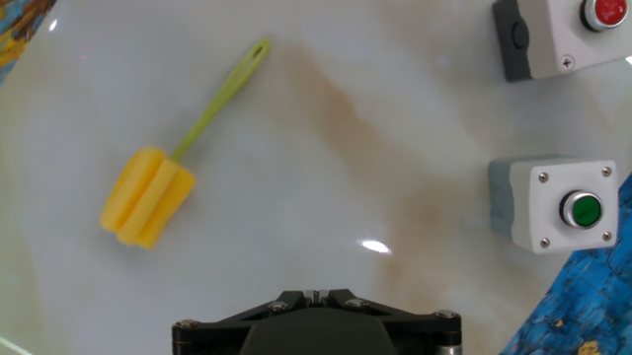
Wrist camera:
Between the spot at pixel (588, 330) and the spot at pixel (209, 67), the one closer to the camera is the spot at pixel (209, 67).
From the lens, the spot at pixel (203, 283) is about 16.0in away.
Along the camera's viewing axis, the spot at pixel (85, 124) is 15.1in out.
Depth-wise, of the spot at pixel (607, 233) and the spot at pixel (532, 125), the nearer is the spot at pixel (607, 233).
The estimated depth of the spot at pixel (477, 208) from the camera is 16.6in.
